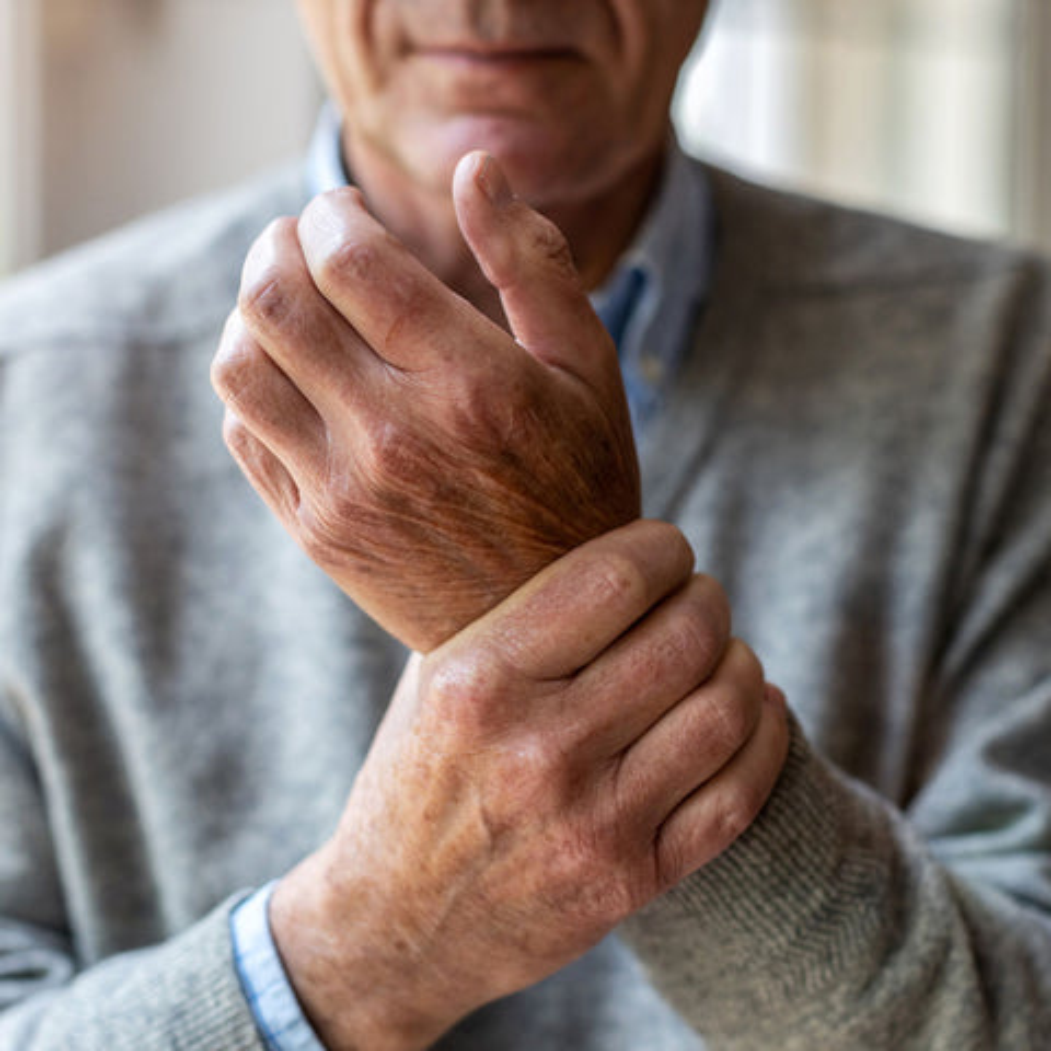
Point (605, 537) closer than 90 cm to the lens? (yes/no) Yes
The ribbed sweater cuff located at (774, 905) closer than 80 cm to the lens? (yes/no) Yes
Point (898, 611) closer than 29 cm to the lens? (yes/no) No
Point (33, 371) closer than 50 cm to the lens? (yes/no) No
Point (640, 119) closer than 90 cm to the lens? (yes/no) Yes
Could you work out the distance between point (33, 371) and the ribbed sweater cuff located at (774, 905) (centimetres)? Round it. The distance is about 36 cm.
